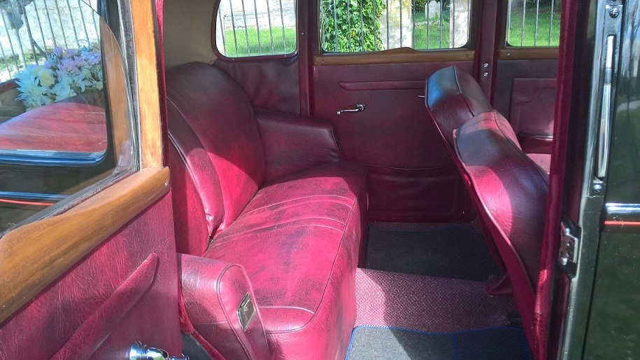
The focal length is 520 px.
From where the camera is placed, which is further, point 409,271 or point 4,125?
point 409,271

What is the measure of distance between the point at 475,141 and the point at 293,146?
1419mm

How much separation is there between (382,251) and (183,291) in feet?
5.35

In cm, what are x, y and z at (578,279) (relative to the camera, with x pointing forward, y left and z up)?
(98, -49, -19)

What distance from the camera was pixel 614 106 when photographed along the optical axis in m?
0.88

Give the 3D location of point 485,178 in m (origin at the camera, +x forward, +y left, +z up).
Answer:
(1.27, -0.40, 0.00)

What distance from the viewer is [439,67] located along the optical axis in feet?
8.80

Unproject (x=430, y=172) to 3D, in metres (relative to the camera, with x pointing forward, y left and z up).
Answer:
(2.84, -0.60, 0.04)

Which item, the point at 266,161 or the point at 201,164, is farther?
the point at 266,161

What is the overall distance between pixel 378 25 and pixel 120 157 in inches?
81.9

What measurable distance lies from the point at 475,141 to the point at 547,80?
1.44 meters

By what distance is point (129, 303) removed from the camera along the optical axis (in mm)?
822

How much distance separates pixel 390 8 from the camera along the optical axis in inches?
104

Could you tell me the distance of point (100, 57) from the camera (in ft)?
2.69

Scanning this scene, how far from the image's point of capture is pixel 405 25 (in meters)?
2.69

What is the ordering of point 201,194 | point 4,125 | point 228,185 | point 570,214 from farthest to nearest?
point 228,185 → point 201,194 → point 570,214 → point 4,125

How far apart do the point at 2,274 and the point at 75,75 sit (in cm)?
34

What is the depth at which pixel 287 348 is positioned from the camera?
1.31 meters

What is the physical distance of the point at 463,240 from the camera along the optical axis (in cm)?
271

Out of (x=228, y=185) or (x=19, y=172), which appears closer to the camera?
(x=19, y=172)

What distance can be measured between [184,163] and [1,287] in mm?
1172

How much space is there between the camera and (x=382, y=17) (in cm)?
267

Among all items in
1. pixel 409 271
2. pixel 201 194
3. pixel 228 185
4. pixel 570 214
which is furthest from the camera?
pixel 409 271
